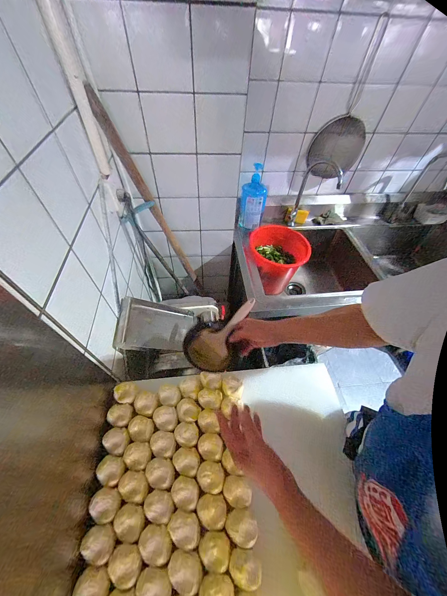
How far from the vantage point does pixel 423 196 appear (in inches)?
45.75

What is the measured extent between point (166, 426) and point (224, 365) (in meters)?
0.195

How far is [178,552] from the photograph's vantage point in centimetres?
40.4

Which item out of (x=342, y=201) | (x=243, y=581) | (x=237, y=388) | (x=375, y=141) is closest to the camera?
(x=243, y=581)

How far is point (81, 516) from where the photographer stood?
0.427 metres

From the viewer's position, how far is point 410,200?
3.860 ft

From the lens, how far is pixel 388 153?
105.1 cm

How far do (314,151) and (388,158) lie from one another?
17.03 inches

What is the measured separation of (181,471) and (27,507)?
11.84 inches

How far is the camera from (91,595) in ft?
1.208

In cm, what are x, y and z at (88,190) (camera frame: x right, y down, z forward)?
(-32.4, -26.0, 52.3)

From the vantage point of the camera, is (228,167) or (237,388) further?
(228,167)

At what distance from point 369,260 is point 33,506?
1.684 m

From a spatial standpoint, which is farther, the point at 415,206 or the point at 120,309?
the point at 415,206

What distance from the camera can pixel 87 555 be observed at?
1.296 feet

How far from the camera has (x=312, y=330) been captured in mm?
533

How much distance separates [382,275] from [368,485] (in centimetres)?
139.6

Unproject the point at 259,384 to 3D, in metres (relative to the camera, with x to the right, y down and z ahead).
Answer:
(0.100, 0.238, 0.619)

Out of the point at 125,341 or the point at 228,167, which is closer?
the point at 125,341

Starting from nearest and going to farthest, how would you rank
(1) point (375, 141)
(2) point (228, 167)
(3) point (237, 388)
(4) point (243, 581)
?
(4) point (243, 581) → (3) point (237, 388) → (2) point (228, 167) → (1) point (375, 141)

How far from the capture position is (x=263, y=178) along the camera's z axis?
1.039 meters

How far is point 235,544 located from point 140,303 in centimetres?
61.9

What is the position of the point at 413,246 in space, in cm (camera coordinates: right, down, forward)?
(111.1, -30.2, 130.6)
